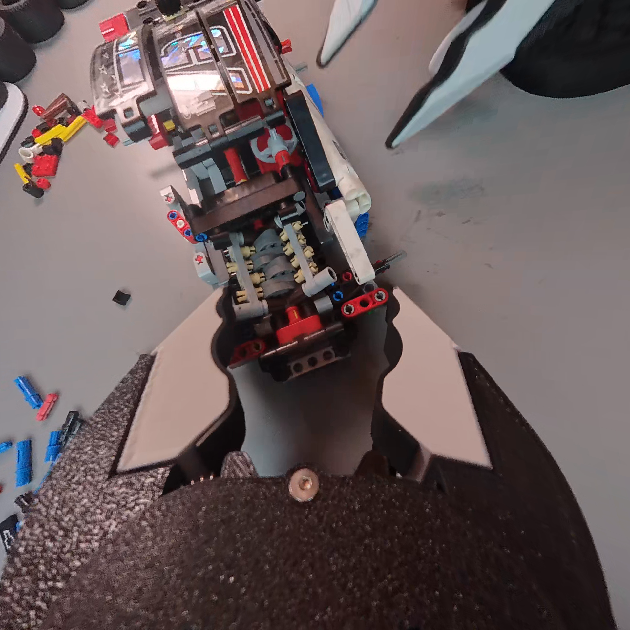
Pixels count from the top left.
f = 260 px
Checking: how far is the part-built brick race car located at (259,191) from my camera right now? Use a full sentence.

The part-built brick race car located at (259,191) is at a depth of 4.7 inches.

Work out whether the spot at (325,570) or the spot at (552,378) is the more distant one. Use a full sentence.

Between the spot at (552,378) and the spot at (325,570), the one that lies farther from the camera is the spot at (552,378).

What depth would a depth sensor at the camera report for the grey table located at (511,306)? Use a full sentence.

The grey table located at (511,306) has a depth from the camera of 5.7 inches.

How far from the spot at (256,382) is the part-built brick race car located at (259,191)? Use a full sentence.

Measured point to point, the part-built brick race car located at (259,191) and the spot at (256,382) are 3.9 inches apart.

I'd like the distance from the camera to the spot at (551,38). Use a full sentence.

From where the picture was taken, the spot at (551,38) is about 6.2 inches away.

